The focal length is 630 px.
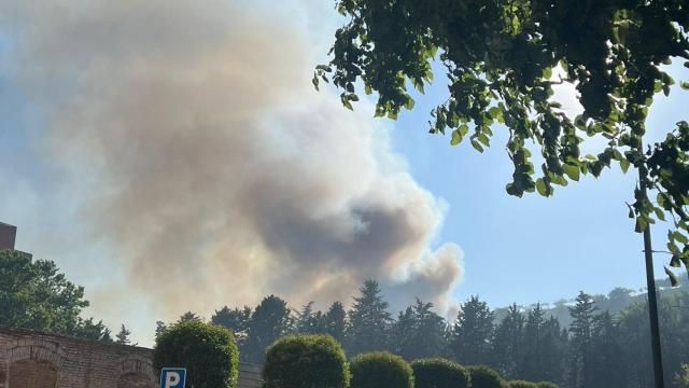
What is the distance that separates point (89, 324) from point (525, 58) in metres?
75.3

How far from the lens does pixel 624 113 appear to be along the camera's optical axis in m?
8.98

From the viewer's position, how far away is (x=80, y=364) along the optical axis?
74.1 feet

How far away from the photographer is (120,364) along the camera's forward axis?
78.4 ft

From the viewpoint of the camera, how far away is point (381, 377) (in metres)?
25.9

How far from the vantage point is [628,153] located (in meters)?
8.99

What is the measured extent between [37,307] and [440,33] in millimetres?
68680

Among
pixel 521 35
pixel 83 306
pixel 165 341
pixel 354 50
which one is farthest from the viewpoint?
pixel 83 306

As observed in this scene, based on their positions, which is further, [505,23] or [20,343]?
[20,343]

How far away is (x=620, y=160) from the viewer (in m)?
9.24

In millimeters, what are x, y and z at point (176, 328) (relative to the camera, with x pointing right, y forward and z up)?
(-5481, 20547, -4360)

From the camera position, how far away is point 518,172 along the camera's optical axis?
9.29 m

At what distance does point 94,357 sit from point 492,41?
20037 millimetres

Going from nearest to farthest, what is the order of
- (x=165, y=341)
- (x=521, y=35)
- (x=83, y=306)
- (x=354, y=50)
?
1. (x=521, y=35)
2. (x=354, y=50)
3. (x=165, y=341)
4. (x=83, y=306)

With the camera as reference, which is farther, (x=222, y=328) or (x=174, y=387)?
(x=222, y=328)

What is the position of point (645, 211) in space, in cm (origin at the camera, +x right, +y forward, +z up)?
(430, 902, -25)

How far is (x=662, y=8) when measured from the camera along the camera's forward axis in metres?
7.63

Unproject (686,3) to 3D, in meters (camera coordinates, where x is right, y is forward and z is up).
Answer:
(4.03, 7.45, 2.24)

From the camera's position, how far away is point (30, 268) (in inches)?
2859

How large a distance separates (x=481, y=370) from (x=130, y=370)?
1793cm

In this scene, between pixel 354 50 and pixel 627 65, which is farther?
pixel 354 50

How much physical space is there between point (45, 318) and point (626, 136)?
6659 centimetres

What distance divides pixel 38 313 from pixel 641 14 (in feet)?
226
